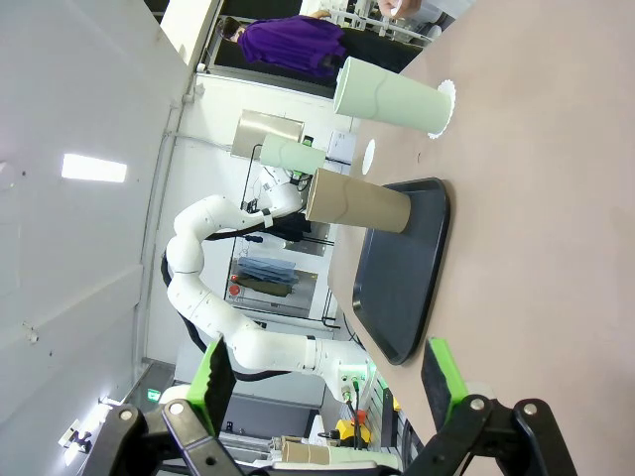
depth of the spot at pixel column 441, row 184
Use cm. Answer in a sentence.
The distance from the camera to the spot at pixel column 441, row 184 is 43.8 centimeters.

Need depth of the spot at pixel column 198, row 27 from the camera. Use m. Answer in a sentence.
The spot at pixel column 198, row 27 lies at roughly 3.580 meters from the camera.

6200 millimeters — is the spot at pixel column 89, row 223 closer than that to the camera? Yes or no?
Yes.

